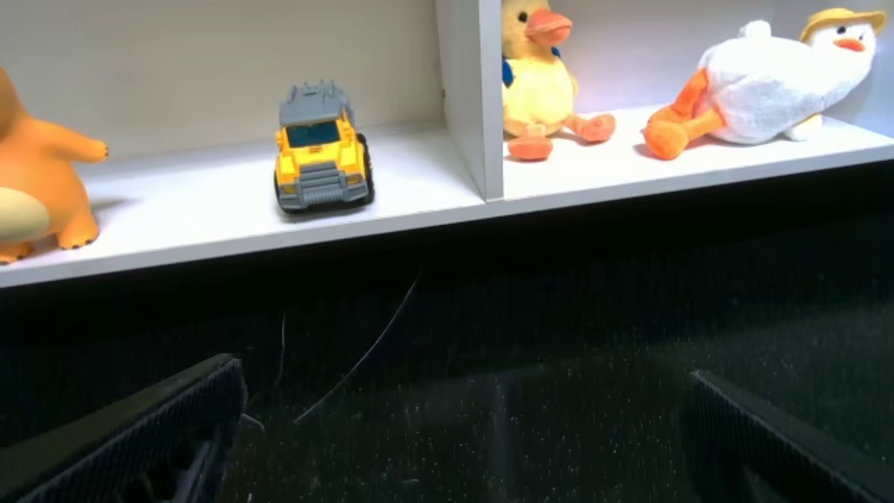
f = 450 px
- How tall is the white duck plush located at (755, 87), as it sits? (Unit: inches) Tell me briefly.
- The white duck plush located at (755, 87) stands 2.8 inches high.
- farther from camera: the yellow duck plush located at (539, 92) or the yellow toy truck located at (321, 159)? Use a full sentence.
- Ranking the yellow duck plush located at (539, 92) and the yellow toy truck located at (321, 159) by depth, the farther comes out as the yellow duck plush.
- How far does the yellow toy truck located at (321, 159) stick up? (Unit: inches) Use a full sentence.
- In this pose, the height of the yellow toy truck located at (321, 159) is 2.6 inches.
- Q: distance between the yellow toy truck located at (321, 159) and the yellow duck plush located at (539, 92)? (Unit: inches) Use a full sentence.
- Measured in 3D, the distance from the yellow toy truck located at (321, 159) to the yellow duck plush located at (539, 92) is 6.8 inches.
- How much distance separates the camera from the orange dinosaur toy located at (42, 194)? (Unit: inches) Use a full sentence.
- The range from the camera to the orange dinosaur toy located at (42, 194) is 10.9 inches.
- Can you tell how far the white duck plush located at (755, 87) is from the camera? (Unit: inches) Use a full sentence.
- The estimated depth of the white duck plush located at (755, 87) from the camera is 12.1 inches.
